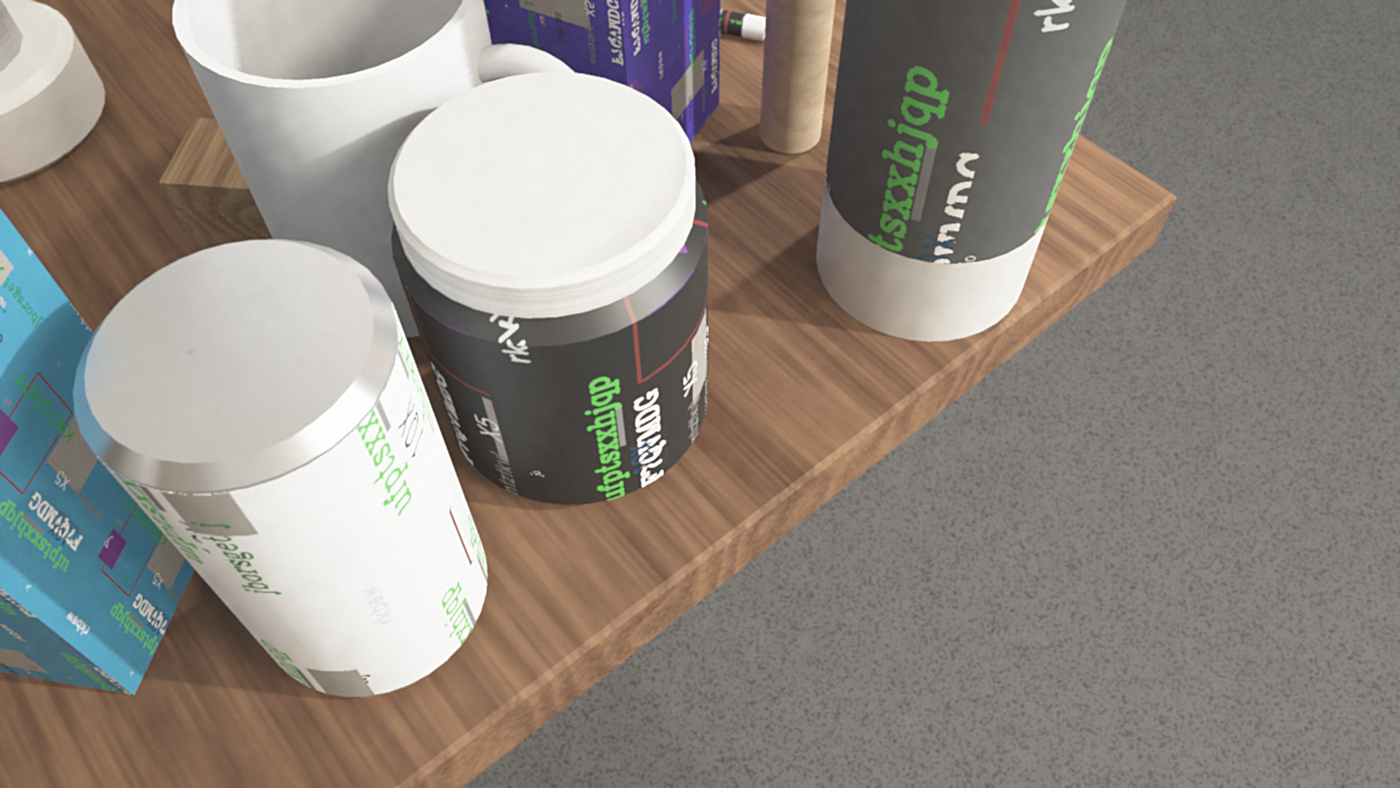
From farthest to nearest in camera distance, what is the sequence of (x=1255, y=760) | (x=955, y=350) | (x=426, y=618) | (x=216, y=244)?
(x=1255, y=760)
(x=216, y=244)
(x=955, y=350)
(x=426, y=618)

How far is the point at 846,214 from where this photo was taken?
0.353 m

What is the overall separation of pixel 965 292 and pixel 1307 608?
80.3cm

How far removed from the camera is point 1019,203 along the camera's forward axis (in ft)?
1.074

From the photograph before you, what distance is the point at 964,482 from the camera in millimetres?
1052

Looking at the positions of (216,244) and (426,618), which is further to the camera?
(216,244)

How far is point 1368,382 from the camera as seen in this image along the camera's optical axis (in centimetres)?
111.8

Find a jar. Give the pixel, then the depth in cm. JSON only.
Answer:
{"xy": [558, 281], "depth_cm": 25.6}

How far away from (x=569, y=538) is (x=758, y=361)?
0.091 metres

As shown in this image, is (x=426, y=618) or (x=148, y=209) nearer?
(x=426, y=618)

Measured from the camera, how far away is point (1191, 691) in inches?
36.66

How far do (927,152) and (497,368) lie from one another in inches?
5.38

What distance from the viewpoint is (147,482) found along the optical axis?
209mm

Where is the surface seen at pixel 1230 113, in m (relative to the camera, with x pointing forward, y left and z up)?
(1.357, -0.665, 0.352)

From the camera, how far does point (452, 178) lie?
274mm

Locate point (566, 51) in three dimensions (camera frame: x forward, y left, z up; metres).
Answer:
(0.363, 0.045, 0.115)

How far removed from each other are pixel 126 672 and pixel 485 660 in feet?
0.321

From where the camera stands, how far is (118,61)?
0.468 meters
